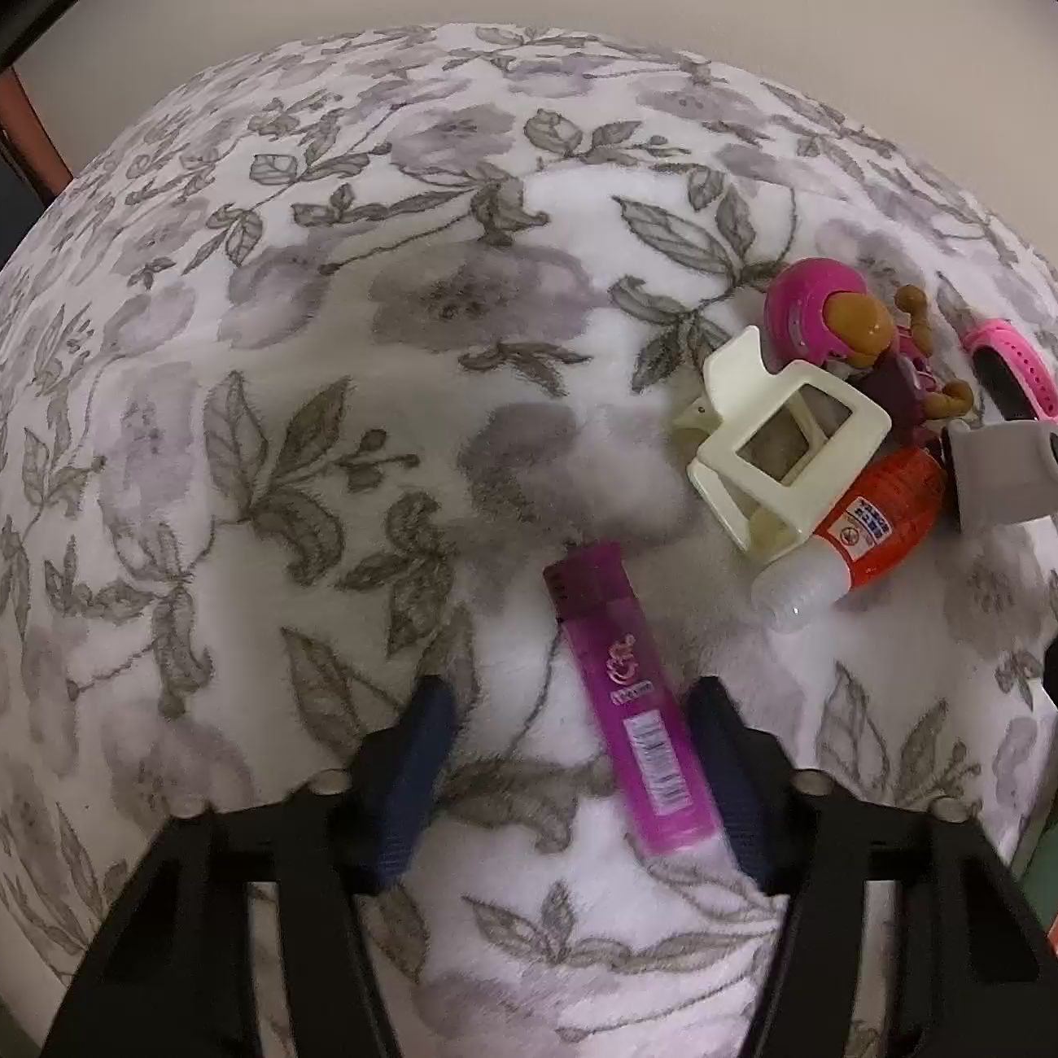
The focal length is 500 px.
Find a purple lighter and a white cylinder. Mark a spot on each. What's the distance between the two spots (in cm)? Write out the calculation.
Purple lighter: at (647, 740), depth ≈ 11.4 cm
White cylinder: at (810, 578), depth ≈ 11.5 cm
Offset across the image ≈ 5.7 cm
Depth offset = 11.5 − 11.4 = 0.1 cm
Distance = √(offset across the image² + depth offset²) = √(5.7² + 0.1²) = 5.7 cm
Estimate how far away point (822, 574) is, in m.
0.114
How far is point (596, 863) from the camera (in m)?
0.115
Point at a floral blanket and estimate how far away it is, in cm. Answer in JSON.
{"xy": [371, 325], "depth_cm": 14.4}
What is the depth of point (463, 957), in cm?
10.8
